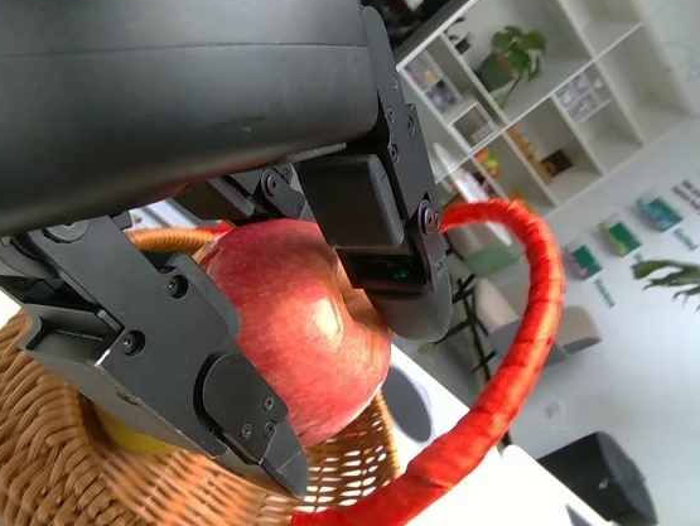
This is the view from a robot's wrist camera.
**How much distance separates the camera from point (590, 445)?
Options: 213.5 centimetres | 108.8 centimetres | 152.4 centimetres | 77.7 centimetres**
213.5 centimetres

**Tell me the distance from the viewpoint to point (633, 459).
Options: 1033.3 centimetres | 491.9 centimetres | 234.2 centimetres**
234.2 centimetres

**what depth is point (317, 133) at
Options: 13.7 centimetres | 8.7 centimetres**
8.7 centimetres

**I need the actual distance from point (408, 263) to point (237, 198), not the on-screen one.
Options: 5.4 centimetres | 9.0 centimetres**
5.4 centimetres

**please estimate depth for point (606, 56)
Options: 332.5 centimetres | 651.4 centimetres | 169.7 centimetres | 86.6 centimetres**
332.5 centimetres

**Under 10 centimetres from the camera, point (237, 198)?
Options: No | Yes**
No

